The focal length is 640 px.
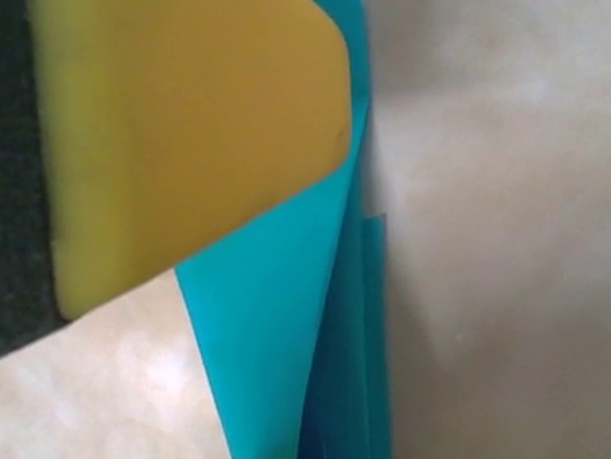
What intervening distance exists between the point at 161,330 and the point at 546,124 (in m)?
0.080

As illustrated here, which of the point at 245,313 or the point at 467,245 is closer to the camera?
the point at 467,245

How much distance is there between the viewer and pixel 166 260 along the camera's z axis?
0.049m

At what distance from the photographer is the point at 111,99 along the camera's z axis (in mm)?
45

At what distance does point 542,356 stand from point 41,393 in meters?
0.118

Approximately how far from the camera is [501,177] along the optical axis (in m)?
0.086

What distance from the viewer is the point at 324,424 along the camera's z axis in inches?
3.82

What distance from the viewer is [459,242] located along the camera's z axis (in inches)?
3.50

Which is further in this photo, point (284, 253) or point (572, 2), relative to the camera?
point (284, 253)

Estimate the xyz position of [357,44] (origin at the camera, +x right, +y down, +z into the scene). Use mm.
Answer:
(8, -28, 99)

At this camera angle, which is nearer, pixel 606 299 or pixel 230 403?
pixel 606 299

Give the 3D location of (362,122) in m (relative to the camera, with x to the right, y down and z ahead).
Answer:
(0.009, -0.016, 0.098)

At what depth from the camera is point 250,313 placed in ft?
0.353

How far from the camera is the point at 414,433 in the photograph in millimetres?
92

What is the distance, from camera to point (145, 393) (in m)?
0.127

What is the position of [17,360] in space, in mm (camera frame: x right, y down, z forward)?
(-72, 33, 156)

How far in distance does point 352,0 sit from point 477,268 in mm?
45

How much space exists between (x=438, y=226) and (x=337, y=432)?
0.114 feet

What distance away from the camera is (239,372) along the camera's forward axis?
0.108 metres

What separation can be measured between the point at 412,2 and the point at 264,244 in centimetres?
4.3

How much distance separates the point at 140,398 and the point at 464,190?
79 millimetres
